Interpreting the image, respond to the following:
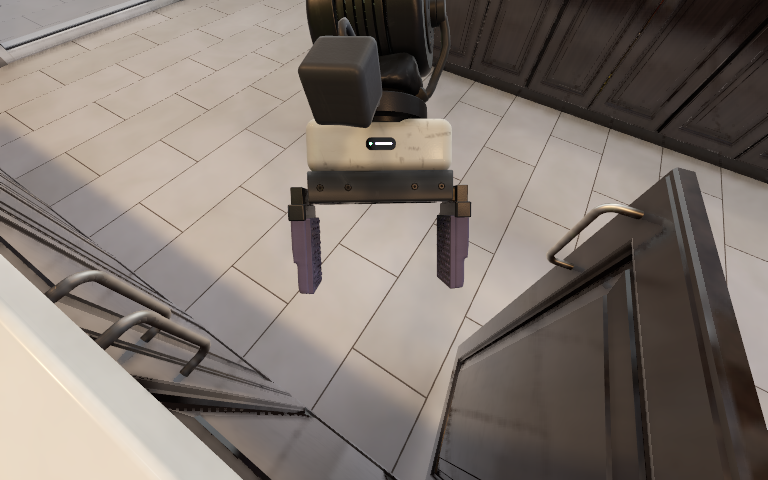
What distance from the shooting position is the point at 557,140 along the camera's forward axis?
161.7 centimetres

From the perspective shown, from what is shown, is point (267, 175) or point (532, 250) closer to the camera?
point (532, 250)

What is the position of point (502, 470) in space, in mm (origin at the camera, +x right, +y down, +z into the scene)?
(156, 303, 374)

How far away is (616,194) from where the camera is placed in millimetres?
1412

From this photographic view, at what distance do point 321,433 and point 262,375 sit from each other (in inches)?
12.70

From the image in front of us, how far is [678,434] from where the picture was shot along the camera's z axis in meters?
0.179

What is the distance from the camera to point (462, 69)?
1.901 meters

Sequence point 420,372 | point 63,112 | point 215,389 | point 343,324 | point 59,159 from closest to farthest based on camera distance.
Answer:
point 215,389 < point 420,372 < point 343,324 < point 59,159 < point 63,112

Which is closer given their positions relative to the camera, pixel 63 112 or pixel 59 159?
pixel 59 159

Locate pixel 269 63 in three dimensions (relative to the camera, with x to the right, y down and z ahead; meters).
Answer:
(-0.773, -1.192, 1.925)

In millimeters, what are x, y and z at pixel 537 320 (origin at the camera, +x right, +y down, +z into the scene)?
(243, 128, 452)

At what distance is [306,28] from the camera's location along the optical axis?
2219 millimetres

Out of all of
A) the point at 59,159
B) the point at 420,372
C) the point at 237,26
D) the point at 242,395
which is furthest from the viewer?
the point at 237,26

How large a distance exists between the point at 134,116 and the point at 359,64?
211.3cm

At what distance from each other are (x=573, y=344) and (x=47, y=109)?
8.417 feet

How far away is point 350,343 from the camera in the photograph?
984 mm

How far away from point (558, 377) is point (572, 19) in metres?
1.773

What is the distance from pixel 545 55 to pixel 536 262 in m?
1.172

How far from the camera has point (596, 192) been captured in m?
1.414

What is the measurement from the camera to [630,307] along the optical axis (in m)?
0.269

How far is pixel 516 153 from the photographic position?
154.3 centimetres

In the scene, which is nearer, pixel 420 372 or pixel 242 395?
pixel 242 395

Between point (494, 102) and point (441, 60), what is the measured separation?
6.174 ft
